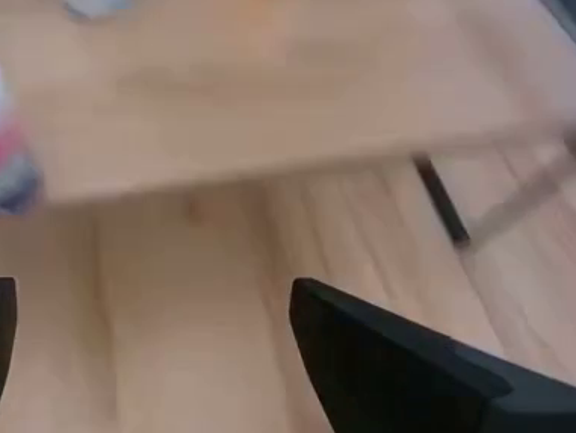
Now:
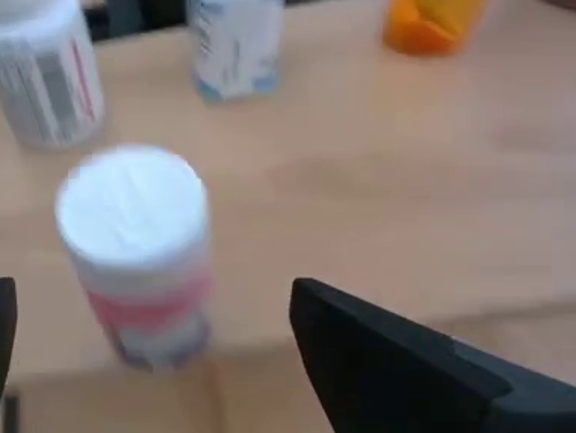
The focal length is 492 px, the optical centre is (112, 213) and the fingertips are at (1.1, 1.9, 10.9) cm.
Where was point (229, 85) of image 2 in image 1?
[86, 6]
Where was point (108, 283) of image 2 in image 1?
out of view
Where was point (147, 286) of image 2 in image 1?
out of view
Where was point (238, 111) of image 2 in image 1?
[98, 28]
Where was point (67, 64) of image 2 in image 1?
out of view
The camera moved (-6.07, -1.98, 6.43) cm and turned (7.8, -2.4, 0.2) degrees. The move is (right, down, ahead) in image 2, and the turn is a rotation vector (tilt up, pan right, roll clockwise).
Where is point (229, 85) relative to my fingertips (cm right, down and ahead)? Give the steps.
Same point in image 1: (86, 6)
Lens distortion: small
Corrected for the turn = (86, 6) rotated by (-7.8, 2.4, -0.2) degrees = (107, 81)
Parallax in x = 107 - 229 = -122 px
Pixels from centre = 107 - 112 = -5 px
Depth = (focal length * move right - pixels from centre * move ahead) / parallax = (492 * (-6.07) - (-5) * 6.43) / (-122) = (-2986.44 - (-32.15)) / (-122) = -2954.29 / (-122) = 24.2 cm
Right of the camera = (x - centre x) * depth / focal length = (229 - 112) * 24.2 / 492 = 5.8 cm
Down from the camera = (y - centre y) * depth / focal length = (85 - 213) * 24.2 / 492 = -6.3 cm
Offset = (right, down, depth) - fingertips = (5.8, -6.3, 24.2) - (1.1, 1.9, 10.9) = (4.7, -8.2, 13.3) cm
Between the fingers? no
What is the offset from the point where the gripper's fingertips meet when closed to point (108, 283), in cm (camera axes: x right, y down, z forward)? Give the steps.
Same point in image 1: out of view, so can't triangulate
Depth by eye ≈ 13.2 cm
Right of the camera = (x - centre x) * depth / focal length = (108 - 112) * 13.2 / 492 = -0.1 cm
Down from the camera = (y - centre y) * depth / focal length = (283 - 213) * 13.2 / 492 = 1.9 cm
Offset = (right, down, depth) - fingertips = (-0.1, 1.9, 13.2) - (1.1, 1.9, 10.9) = (-1.2, 0.0, 2.3) cm
Between the fingers? no
